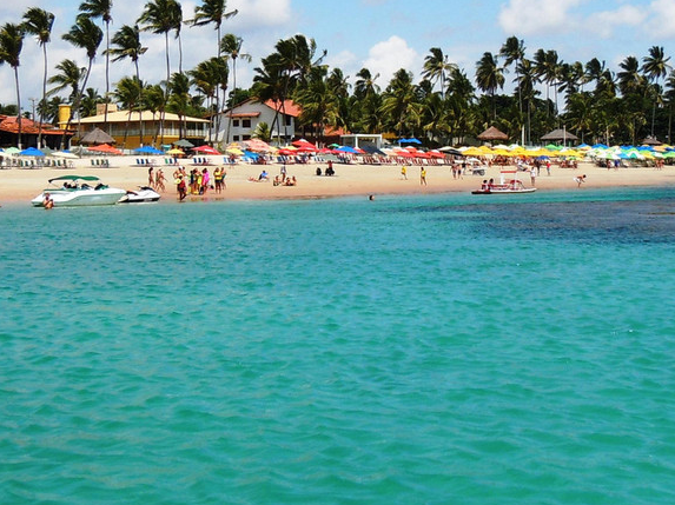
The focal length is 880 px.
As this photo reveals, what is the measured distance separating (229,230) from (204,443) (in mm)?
27598

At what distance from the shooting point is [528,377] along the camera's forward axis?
12790mm

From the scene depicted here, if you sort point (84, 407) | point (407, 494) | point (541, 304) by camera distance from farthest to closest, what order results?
point (541, 304)
point (84, 407)
point (407, 494)

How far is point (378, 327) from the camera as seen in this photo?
1661 centimetres

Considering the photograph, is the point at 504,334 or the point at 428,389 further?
the point at 504,334

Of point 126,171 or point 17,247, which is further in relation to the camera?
point 126,171

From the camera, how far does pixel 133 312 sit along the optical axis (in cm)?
1821

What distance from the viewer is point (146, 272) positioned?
2429 cm

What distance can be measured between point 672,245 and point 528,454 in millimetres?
24559

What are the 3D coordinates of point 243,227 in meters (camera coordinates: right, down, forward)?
(-4.10, -1.08, 38.23)

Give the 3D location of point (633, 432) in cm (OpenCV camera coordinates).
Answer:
(339, 206, 1025)

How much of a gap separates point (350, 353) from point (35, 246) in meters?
19.6

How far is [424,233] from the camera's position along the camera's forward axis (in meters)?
36.7

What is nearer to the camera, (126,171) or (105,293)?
(105,293)

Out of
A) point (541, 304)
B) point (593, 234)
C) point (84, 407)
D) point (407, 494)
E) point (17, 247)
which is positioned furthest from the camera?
point (593, 234)

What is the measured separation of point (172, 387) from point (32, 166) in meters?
60.2

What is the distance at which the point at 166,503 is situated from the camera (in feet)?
27.0

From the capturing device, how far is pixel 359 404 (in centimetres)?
1144

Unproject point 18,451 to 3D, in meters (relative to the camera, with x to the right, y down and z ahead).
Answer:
(-3.48, 2.17, 9.63)

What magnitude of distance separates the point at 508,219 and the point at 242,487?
36659 mm

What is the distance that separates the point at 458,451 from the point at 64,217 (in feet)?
122

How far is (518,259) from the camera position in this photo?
2757 centimetres

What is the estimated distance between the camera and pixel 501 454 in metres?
9.50
